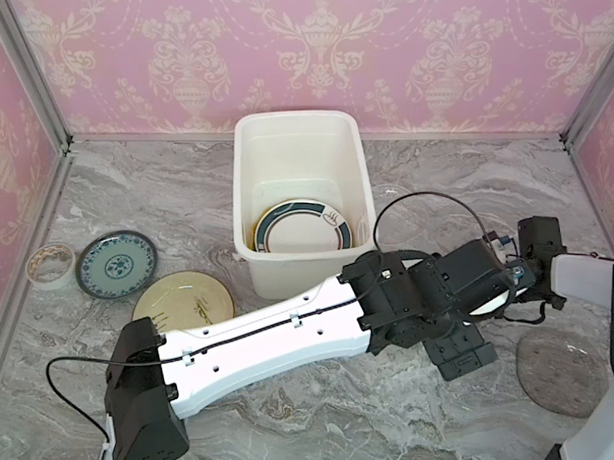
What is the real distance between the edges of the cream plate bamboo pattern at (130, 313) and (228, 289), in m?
0.18
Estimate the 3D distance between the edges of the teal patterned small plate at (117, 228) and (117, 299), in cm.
14.9
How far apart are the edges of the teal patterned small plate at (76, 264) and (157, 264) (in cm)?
15.5
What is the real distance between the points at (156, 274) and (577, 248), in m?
0.82
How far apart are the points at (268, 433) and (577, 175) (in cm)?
89.8
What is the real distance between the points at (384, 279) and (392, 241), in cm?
58.9
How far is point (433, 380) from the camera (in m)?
0.88
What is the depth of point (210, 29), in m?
1.06
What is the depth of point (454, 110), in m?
1.22
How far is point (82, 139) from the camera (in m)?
1.27
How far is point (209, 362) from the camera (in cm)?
44.4
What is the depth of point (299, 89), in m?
1.17
